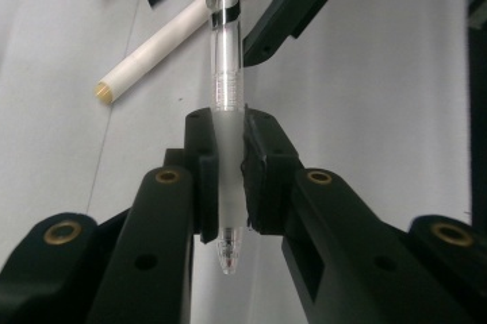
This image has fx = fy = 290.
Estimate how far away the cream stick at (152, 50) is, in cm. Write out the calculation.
True size ≈ 1.2 cm
Endpoints: (145, 42), (160, 59)
Apparent size = √((160 − 145)² + (59 − 42)²) = 23 px
Depth = focal length × true size ÷ apparent size = 290 × 1.2 ÷ 23 = 15.1 cm
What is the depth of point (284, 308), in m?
0.14
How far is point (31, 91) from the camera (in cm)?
16.3
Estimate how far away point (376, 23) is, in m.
0.18
